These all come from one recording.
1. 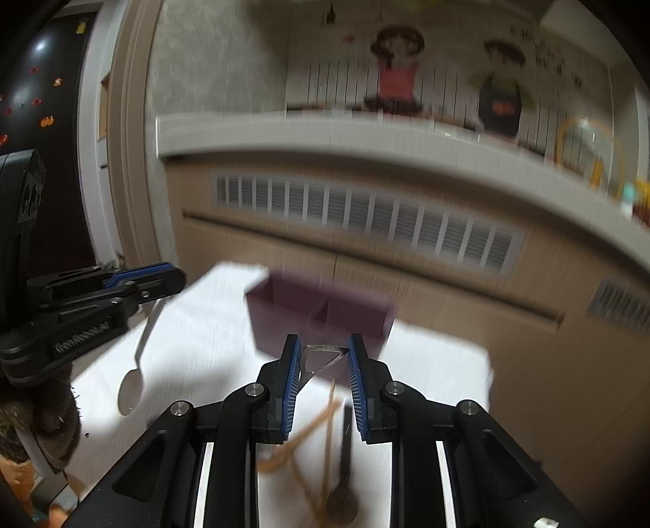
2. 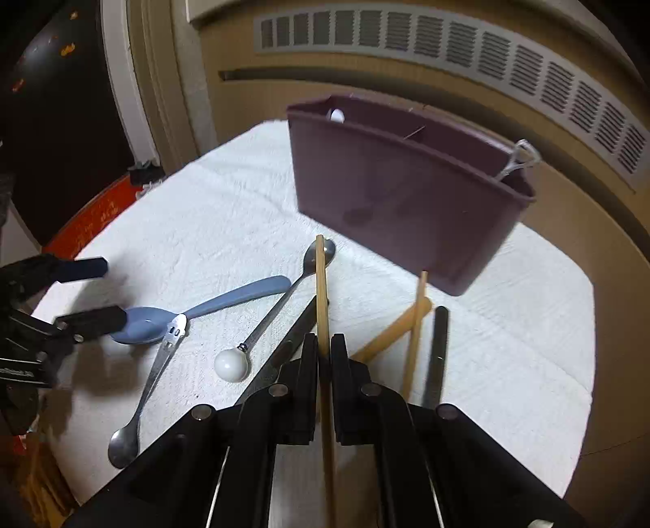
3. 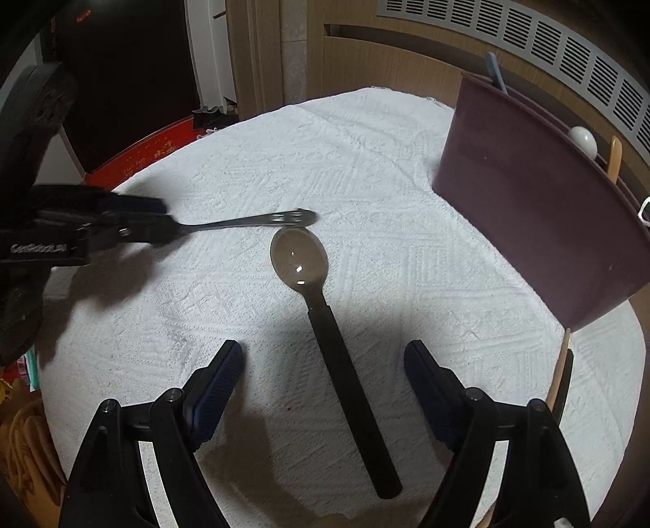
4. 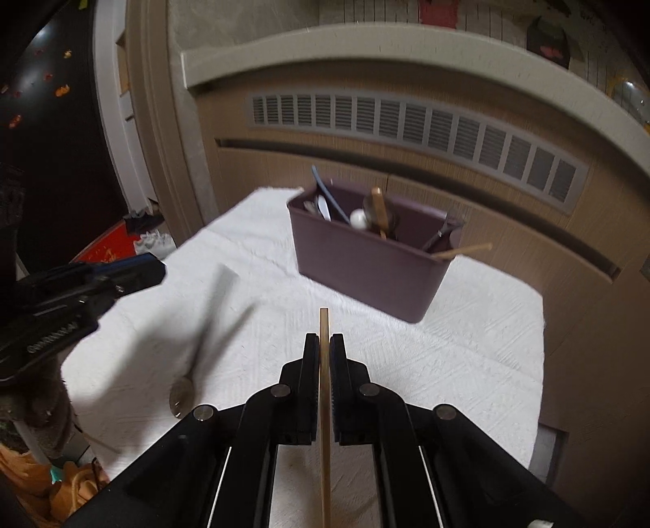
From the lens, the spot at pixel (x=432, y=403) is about 207 mm away.
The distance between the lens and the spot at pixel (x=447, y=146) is 274 mm.
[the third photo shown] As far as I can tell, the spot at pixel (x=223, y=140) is 225 mm from the camera.
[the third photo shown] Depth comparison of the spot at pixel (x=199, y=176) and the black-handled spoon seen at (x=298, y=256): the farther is the spot at pixel (x=199, y=176).
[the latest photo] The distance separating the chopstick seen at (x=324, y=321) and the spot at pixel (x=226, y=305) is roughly 202 mm.
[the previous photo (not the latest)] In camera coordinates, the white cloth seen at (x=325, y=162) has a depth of 197 mm.
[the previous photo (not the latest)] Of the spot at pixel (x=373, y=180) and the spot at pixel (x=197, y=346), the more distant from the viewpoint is the spot at pixel (x=373, y=180).
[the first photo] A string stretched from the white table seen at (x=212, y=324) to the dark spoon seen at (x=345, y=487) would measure 325 mm.
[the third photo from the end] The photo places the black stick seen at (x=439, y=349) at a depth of 153 mm.
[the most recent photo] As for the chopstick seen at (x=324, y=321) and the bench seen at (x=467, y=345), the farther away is the bench.
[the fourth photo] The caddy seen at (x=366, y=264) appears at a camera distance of 254 mm.
